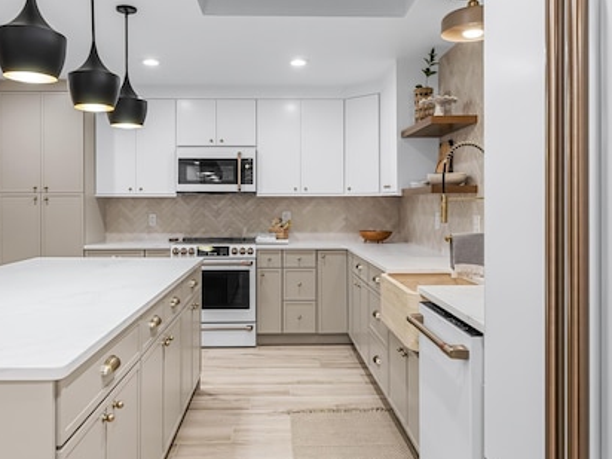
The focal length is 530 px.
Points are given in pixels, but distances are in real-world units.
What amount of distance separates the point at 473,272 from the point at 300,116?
9.42 feet

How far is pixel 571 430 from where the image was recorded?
0.78 m

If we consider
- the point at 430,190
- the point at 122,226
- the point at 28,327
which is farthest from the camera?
the point at 122,226

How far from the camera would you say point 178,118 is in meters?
4.96

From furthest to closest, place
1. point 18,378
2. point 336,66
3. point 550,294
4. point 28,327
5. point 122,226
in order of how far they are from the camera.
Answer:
1. point 122,226
2. point 336,66
3. point 28,327
4. point 18,378
5. point 550,294

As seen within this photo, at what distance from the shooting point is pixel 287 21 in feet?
10.7

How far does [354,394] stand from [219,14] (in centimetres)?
258

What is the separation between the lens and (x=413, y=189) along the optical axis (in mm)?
3719

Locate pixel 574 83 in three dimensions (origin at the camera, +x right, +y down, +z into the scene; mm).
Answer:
(381, -208, 760)

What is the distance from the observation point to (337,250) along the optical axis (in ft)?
15.6

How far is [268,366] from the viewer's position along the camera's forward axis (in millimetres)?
4189

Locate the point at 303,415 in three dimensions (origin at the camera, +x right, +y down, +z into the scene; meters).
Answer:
(-0.02, 1.11, 3.18)

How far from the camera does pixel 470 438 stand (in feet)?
5.31

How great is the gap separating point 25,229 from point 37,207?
0.23 meters

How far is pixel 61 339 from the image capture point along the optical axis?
54.2 inches

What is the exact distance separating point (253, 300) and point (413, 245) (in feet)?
5.00

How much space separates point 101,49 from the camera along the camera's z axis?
3815 mm

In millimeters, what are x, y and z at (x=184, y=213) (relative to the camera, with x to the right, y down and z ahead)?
(-1245, -170, 5368)

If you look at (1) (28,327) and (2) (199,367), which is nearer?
(1) (28,327)

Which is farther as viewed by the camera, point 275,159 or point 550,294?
point 275,159

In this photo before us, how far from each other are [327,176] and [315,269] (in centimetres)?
92

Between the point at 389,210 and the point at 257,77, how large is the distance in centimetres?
187

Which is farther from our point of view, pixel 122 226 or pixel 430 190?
pixel 122 226
